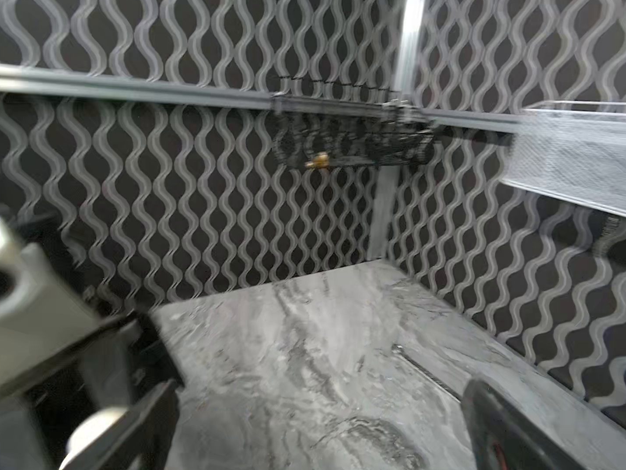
- If you measured from the camera, how much farther would pixel column 327, row 125 be than pixel column 547, row 47?
[a] 0.120 meters [b] 0.217 meters [c] 0.393 meters
- [b]
- Give an estimate of the distance between pixel column 190, row 368 and pixel column 327, row 125.
[a] 0.563 meters [b] 0.280 meters
- [a]
- Quick one: depth of pixel column 567, row 296?
[a] 0.511 meters [b] 0.716 meters
- [a]
- From pixel column 335, row 459, how far is pixel column 547, row 47?
[a] 1.569 meters [b] 0.471 meters [c] 1.051 meters [d] 0.704 meters
- [d]
- Give the depth of pixel column 412, row 288 relative to the camera.
[a] 0.226 meters [b] 0.124 meters [c] 0.745 meters [d] 0.410 meters
- [c]
- Depth reading at pixel column 604, row 169?
[a] 0.619 meters [b] 1.069 meters [c] 0.358 meters
- [c]
- Could you estimate how far pixel column 190, row 368 is from the camera?
[a] 0.484 meters [b] 0.852 meters [c] 1.498 meters
- [a]
